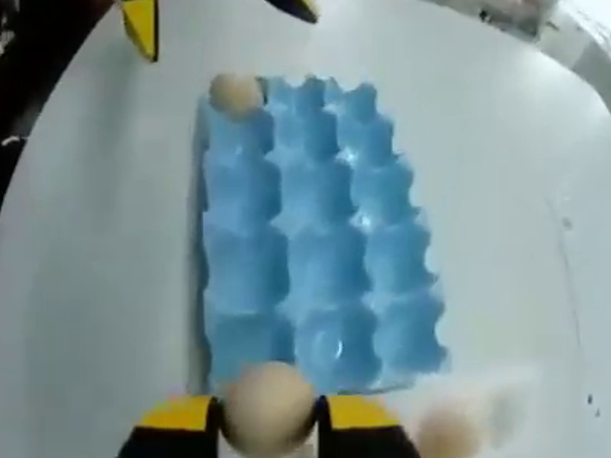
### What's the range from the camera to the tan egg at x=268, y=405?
9.7 centimetres

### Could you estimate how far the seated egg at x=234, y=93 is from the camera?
21.5 centimetres

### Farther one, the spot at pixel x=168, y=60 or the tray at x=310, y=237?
the spot at pixel x=168, y=60

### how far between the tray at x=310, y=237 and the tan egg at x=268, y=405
11.0 centimetres

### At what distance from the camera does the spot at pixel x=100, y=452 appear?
13.5 centimetres

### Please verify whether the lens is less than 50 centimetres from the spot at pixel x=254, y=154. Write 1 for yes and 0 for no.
1

